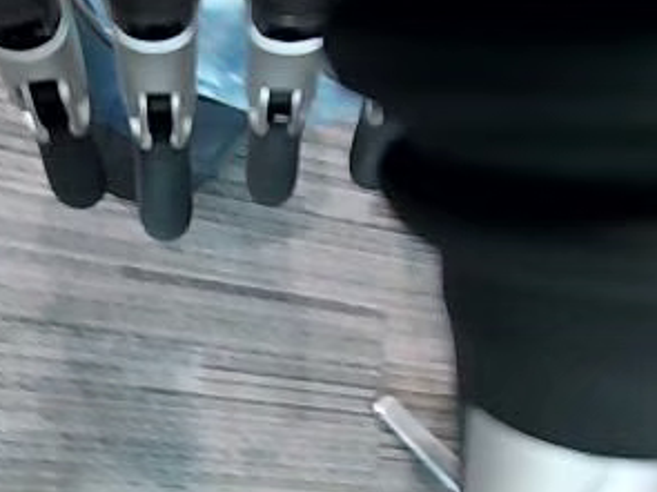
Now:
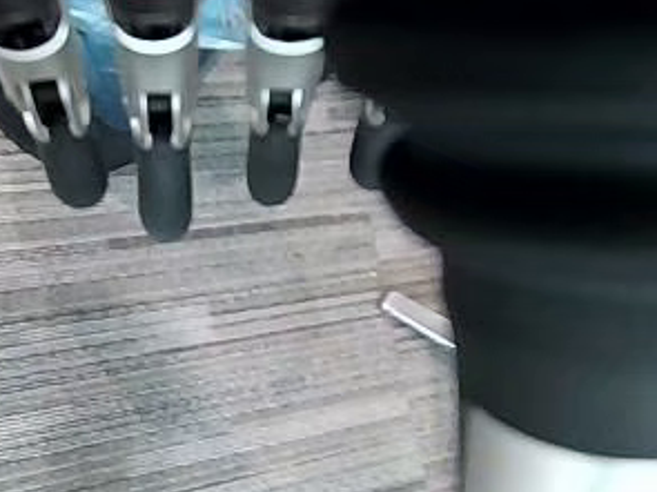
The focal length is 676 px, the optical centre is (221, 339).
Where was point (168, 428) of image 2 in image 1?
[127, 465]
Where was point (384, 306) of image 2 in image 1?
[376, 407]
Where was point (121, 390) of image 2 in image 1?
[92, 414]
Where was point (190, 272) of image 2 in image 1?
[193, 319]
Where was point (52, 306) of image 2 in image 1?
[49, 313]
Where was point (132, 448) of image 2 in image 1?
[86, 475]
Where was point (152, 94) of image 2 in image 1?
on the gripper
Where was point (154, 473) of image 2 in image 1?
out of view
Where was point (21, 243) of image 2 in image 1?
[38, 246]
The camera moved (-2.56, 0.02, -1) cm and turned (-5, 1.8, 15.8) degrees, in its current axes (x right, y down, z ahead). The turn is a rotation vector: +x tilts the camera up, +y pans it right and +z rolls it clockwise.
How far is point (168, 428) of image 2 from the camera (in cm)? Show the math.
In image 1: (127, 465)
Lens distortion: small
Corrected for the turn = (127, 465) rotated by (5, -1.8, -15.8) degrees = (137, 429)
Shift in x = 137 - 168 = -31 px
Pixels from centre = 137 - 221 = -84 px
Depth = (focal length * move right - pixels from centre * move ahead) / shift = (676 * (-2.56) - (-84) * (-1)) / (-31) = (-1730.56 - 84) / (-31) = -1814.56 / (-31) = 58.5 cm
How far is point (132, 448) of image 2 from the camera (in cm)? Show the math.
In image 1: (86, 475)
Lens distortion: small
Corrected for the turn = (86, 475) rotated by (5, -1.8, -15.8) degrees = (100, 450)
Shift in x = 100 - 132 = -32 px
Pixels from centre = 100 - 221 = -121 px
Depth = (focal length * move right - pixels from centre * move ahead) / shift = (676 * (-2.56) - (-121) * (-1)) / (-32) = (-1730.56 - 121) / (-32) = -1851.56 / (-32) = 57.9 cm
